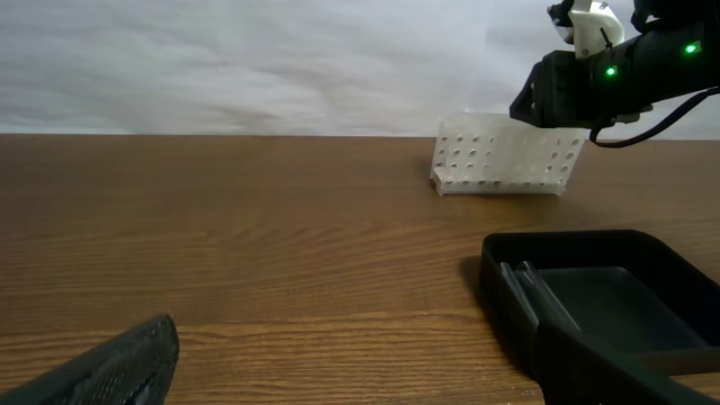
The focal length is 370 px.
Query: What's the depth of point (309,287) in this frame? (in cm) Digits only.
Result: 33
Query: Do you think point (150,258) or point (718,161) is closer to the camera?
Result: point (150,258)
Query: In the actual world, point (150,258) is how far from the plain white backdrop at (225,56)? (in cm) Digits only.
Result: 33
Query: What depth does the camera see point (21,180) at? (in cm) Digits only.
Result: 45
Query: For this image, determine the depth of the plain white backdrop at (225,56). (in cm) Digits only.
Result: 54
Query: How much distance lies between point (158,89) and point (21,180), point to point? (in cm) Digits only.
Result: 21
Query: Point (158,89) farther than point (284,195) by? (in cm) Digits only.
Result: 10
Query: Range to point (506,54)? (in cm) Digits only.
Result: 58
